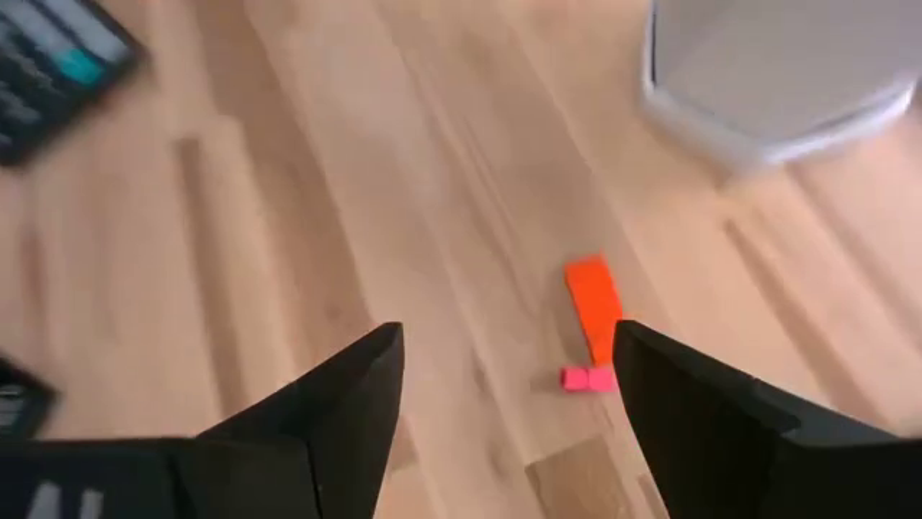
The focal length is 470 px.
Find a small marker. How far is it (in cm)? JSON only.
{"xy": [594, 320], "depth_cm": 22.6}
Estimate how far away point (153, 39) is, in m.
0.330
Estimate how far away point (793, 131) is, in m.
0.195
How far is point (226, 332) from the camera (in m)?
0.249
